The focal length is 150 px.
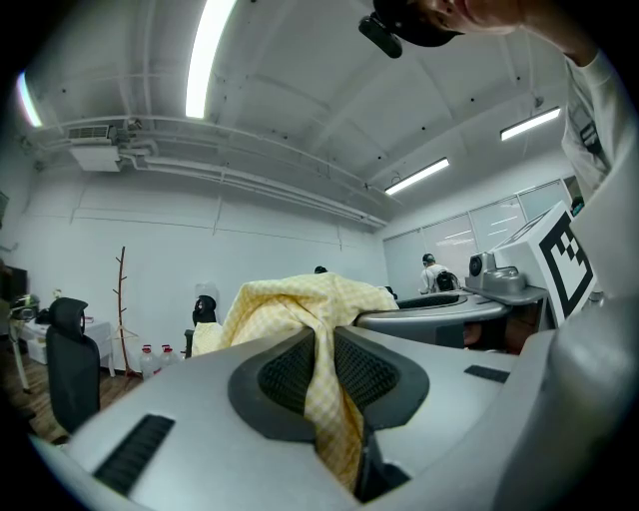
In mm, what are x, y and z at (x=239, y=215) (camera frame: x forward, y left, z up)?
(2194, 1309, 632)

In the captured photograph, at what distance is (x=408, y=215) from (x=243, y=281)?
3.763 m

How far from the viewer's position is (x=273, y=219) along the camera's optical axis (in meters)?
2.527

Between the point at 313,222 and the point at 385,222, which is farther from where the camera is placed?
the point at 385,222

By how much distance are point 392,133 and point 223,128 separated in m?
2.706

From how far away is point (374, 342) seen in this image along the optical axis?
0.238ft

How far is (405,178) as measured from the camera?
7.393 ft

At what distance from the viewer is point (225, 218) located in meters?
2.057

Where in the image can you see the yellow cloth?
(322, 372)

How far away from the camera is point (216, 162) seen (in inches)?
77.84

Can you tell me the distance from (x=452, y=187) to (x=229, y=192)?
171.55 inches

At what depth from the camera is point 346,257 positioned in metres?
3.287

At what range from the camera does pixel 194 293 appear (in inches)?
63.07

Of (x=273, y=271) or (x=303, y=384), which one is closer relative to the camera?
(x=303, y=384)

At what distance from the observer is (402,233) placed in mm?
3410

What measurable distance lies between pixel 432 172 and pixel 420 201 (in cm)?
124.7

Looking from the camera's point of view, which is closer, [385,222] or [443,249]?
[443,249]

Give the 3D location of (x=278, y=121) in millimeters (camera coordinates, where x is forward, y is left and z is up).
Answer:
(1896, 689, 2136)
